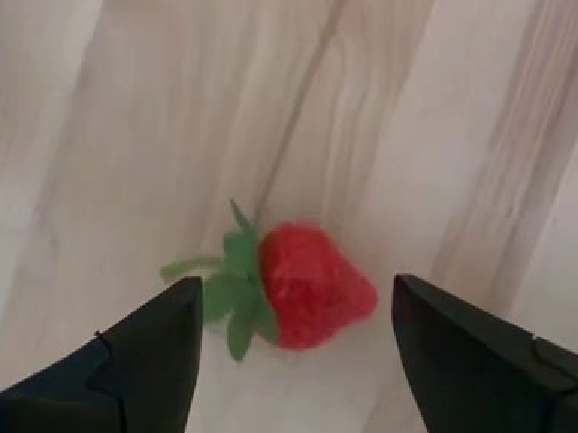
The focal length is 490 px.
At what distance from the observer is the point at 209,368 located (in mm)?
142

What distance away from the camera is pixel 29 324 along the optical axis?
5.82 inches

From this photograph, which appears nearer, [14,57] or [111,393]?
[111,393]

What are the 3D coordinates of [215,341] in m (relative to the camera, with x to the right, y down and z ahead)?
(-0.022, 0.037, 0.142)

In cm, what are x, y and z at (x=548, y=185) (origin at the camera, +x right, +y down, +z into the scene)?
(6.8, -0.8, 13.2)

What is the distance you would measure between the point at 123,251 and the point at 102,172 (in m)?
0.03

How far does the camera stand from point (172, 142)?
0.467 feet

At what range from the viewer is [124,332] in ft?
0.24

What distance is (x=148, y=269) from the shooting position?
143 mm

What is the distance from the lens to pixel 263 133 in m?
0.14

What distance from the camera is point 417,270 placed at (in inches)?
5.33

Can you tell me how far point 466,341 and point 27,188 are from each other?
5.28 inches

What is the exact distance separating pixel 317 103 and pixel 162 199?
2.11 inches

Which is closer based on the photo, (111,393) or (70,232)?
(111,393)

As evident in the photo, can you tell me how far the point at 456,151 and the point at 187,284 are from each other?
81mm

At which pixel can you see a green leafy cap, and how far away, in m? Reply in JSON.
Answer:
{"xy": [242, 297], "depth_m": 0.135}

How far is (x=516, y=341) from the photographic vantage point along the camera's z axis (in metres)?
0.07
